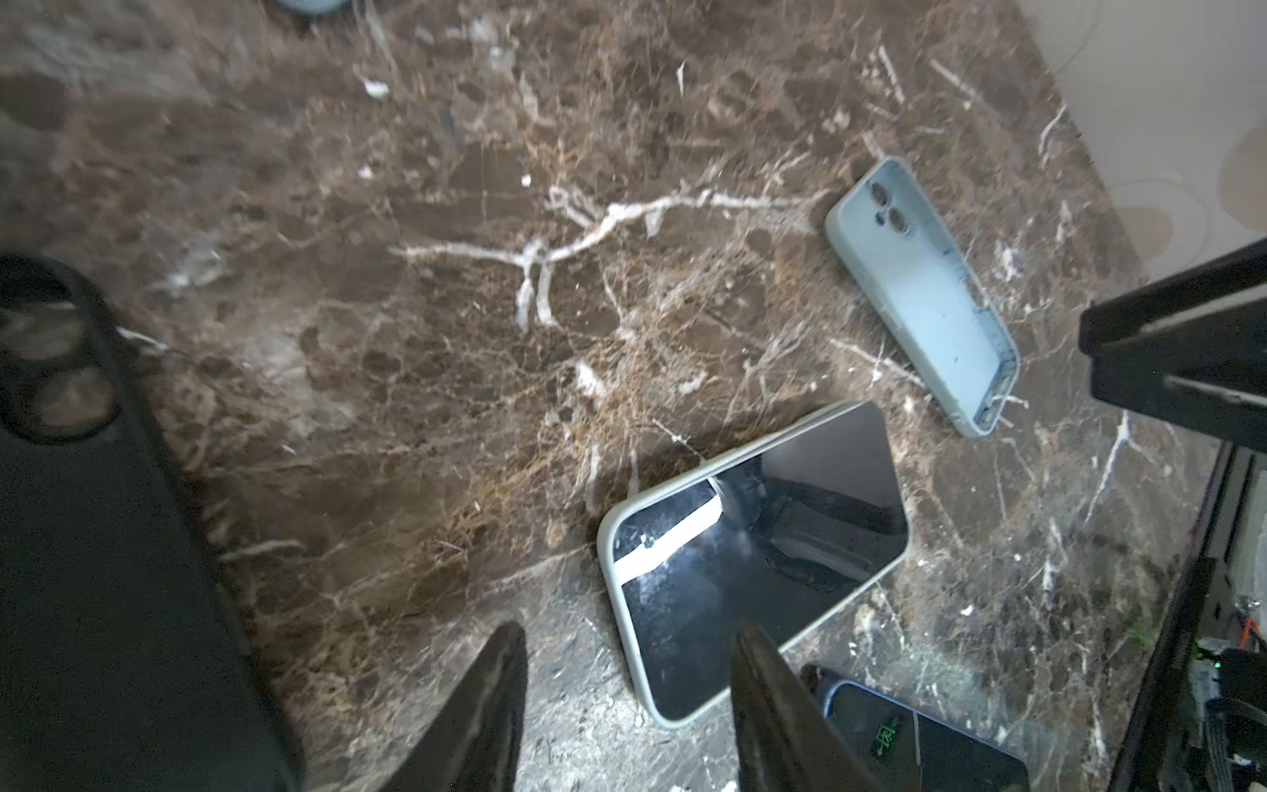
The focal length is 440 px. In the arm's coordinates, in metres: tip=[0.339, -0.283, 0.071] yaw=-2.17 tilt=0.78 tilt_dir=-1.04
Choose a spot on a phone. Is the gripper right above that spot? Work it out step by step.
Phone: at (763, 537)
Spot straight below the gripper: (550, 597)
Offset right in the image ~ 0.084 m
Offset up in the image ~ 0.016 m
Image right, in the arm's axes = (cos(yaw), sin(yaw)) = (cos(-2.17), sin(-2.17)) = (-0.564, -0.826)
Image up, in the arm's axes = (-sin(yaw), cos(yaw)) = (0.826, -0.564)
Move = offset right * image right + offset up * image up = 0.084 * (-0.564, -0.826) + 0.016 * (0.826, -0.564) = (-0.034, -0.078) m
Goal = tip + move = (0.339, -0.283) + (-0.034, -0.078) = (0.305, -0.361) m
Length of the move = sqrt((-0.034)**2 + (-0.078)**2) = 0.085 m
Lined up (within 0.02 m)? 0.085 >= 0.02, so no
